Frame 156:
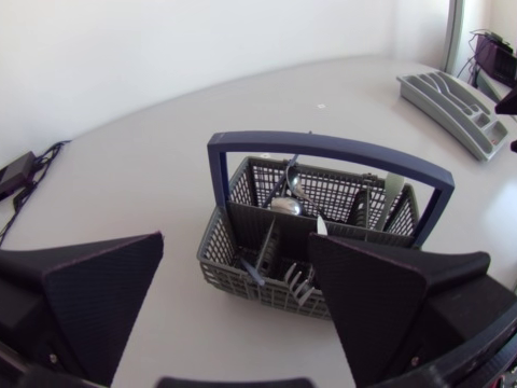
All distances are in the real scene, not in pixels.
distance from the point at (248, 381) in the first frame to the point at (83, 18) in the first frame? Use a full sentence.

Going straight from the point at (248, 381) in the first frame to the point at (83, 18) in the first frame covers 0.84m.

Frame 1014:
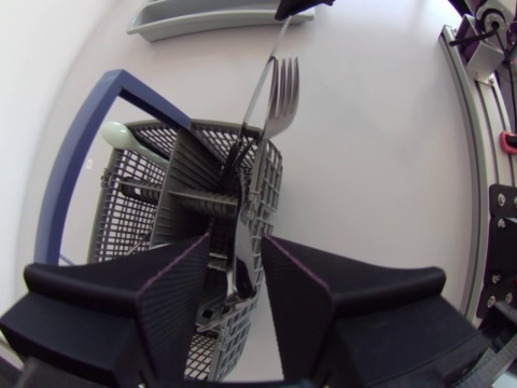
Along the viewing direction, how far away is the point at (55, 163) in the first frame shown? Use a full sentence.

Looking through the camera, the point at (55, 163) in the first frame shown is about 0.55m away.

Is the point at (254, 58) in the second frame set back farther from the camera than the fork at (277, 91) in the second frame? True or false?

true

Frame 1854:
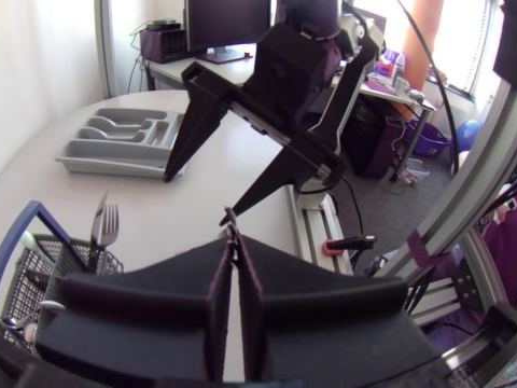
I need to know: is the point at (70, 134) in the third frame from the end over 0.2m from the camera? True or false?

true

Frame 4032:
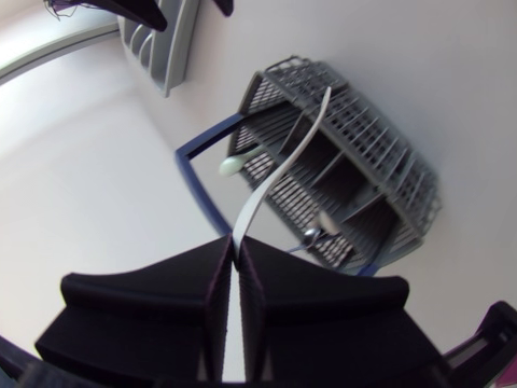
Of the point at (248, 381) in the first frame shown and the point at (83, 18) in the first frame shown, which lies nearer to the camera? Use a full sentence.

Weighing the point at (248, 381) in the first frame shown against the point at (83, 18) in the first frame shown for camera distance, the nearer is the point at (248, 381) in the first frame shown.

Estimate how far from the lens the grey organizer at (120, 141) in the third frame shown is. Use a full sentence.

Along the camera's viewing axis, the grey organizer at (120, 141) in the third frame shown is 0.54m out.

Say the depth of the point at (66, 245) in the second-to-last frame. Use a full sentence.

The estimated depth of the point at (66, 245) in the second-to-last frame from the camera is 0.26m.

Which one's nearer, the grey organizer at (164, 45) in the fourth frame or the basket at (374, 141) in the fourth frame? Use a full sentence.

Out of the grey organizer at (164, 45) in the fourth frame and the basket at (374, 141) in the fourth frame, closest to the camera is the basket.

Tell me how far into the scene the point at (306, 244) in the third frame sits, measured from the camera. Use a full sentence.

The camera depth at the point at (306, 244) in the third frame is 0.43m.

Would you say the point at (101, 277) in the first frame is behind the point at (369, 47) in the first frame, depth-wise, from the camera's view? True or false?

false

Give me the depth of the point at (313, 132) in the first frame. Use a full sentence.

In camera coordinates, the point at (313, 132) in the first frame has a depth of 0.52m.

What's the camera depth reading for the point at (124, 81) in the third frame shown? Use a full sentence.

The distance from the camera to the point at (124, 81) in the third frame shown comes out to 1.23m.

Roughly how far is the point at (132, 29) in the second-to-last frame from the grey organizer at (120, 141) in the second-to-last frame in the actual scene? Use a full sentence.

The direct distance between the point at (132, 29) in the second-to-last frame and the grey organizer at (120, 141) in the second-to-last frame works out to 1.32m.

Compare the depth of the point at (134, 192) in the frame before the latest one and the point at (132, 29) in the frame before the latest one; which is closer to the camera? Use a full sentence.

Measured from the camera, the closer of the point at (134, 192) in the frame before the latest one and the point at (132, 29) in the frame before the latest one is the point at (134, 192) in the frame before the latest one.

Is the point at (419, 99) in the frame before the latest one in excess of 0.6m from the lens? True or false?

true

